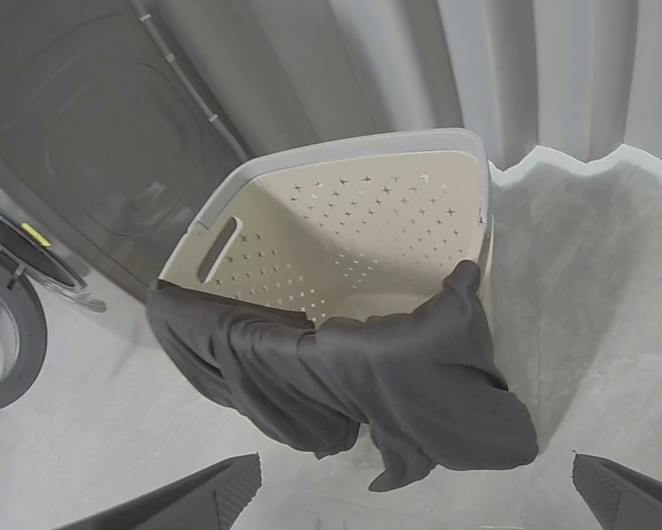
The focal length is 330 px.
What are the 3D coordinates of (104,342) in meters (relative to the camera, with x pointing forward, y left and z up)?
(1.174, 0.875, -0.275)

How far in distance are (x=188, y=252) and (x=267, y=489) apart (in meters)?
0.440

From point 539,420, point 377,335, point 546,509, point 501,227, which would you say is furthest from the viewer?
point 501,227

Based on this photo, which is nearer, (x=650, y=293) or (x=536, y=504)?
(x=536, y=504)

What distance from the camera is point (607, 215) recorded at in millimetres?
544

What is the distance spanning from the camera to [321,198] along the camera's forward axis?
1.676 ft

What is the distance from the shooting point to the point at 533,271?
21.99 inches

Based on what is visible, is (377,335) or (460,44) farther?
(460,44)

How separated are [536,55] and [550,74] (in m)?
0.049

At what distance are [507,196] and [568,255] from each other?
0.733ft

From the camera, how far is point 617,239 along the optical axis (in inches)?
19.85

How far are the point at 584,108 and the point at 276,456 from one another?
93.5 centimetres

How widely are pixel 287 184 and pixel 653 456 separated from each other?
0.679m

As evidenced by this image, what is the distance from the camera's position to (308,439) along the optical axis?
41.3cm

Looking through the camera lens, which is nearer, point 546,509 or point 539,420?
point 546,509

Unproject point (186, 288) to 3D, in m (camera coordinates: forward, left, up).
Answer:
(0.436, 0.190, -0.029)

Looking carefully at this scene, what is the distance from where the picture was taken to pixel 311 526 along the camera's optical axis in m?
0.474

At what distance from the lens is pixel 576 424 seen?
37.2 centimetres

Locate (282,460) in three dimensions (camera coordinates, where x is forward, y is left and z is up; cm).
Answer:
(57.4, 10.4, -35.9)

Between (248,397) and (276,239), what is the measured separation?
0.904ft

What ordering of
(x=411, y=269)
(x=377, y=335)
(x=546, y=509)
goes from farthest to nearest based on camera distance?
(x=411, y=269) > (x=546, y=509) > (x=377, y=335)

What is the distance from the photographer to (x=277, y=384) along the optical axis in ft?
1.108

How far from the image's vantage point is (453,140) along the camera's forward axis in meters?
0.336
